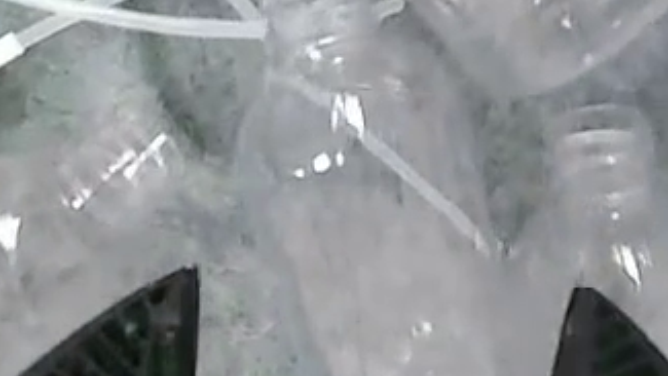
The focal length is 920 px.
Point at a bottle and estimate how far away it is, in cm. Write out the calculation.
Location: (356, 171)
Edges: (279, 279), (481, 222)
Size in the image = √((481 - 279)² + (279 - 222)²) = 210 px
True size ≈ 4.4 cm
Depth = focal length · true size / size in the image = 920 · 4.4 / 210 = 19.3 cm
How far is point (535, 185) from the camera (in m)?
0.19
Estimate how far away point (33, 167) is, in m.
0.19
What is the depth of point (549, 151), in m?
0.19
